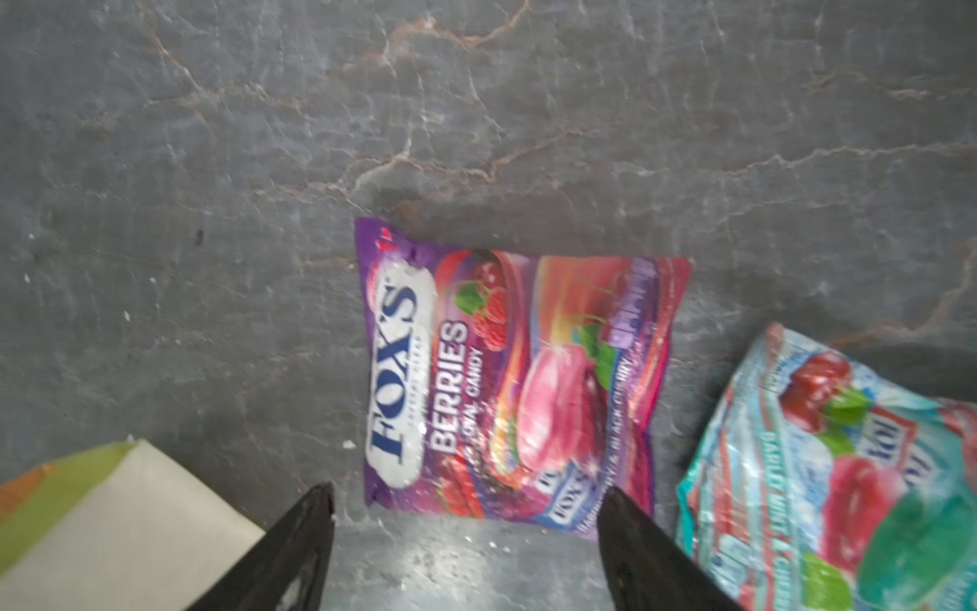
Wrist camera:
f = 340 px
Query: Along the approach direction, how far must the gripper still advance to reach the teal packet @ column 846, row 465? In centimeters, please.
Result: 3.2 centimeters
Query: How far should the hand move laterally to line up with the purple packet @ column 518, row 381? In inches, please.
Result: Right by 0.9 inches
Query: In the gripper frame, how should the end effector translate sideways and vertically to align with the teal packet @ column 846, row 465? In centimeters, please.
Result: Right by 15.2 centimeters / down by 2.6 centimeters
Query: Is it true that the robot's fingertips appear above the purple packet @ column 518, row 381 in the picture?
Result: No
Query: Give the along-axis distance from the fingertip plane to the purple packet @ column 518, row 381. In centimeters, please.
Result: 5.4 centimeters
